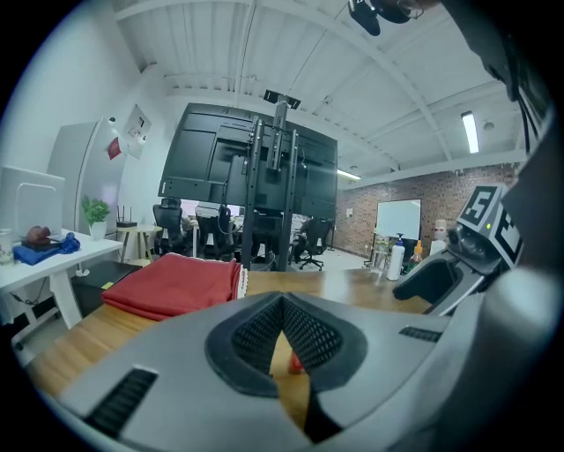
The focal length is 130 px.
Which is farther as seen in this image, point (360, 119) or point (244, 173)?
point (360, 119)

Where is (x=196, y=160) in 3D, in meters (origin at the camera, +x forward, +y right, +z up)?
(0.726, -0.530, 0.388)

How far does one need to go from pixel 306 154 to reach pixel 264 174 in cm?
31.3

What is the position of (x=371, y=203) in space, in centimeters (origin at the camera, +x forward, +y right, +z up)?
(422.7, 325.8, 63.8)

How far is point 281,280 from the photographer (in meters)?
0.45

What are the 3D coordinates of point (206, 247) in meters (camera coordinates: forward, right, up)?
(1.821, -1.095, -0.392)

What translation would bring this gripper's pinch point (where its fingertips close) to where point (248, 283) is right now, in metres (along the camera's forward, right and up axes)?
(0.292, -0.110, -0.149)

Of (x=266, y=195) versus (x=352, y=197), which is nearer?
(x=266, y=195)

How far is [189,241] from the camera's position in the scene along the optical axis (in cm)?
234.4

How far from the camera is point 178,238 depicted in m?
2.00

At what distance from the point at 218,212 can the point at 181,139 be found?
114.5 centimetres

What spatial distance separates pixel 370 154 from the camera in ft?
9.32

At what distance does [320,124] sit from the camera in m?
2.29

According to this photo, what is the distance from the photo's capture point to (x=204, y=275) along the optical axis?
13.67 inches

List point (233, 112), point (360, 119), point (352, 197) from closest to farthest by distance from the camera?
1. point (233, 112)
2. point (360, 119)
3. point (352, 197)

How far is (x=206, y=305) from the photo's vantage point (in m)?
0.21

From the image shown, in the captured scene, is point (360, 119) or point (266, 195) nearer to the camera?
point (266, 195)

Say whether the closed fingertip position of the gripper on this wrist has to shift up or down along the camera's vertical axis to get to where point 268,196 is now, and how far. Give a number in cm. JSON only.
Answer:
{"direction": "up", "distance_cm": 21.0}

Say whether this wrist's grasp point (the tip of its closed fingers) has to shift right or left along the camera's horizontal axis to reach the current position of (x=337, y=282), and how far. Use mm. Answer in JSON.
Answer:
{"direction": "right", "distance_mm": 211}

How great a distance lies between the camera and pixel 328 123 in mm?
2343

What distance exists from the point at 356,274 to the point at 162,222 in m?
2.74

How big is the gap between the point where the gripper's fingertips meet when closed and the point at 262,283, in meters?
0.35

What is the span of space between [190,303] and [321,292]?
1.174 feet

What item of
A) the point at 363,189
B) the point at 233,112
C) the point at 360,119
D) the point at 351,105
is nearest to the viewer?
the point at 233,112

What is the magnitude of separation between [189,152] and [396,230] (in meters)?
4.18

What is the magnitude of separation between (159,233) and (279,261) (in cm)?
237.1

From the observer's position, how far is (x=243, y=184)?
2.546 ft
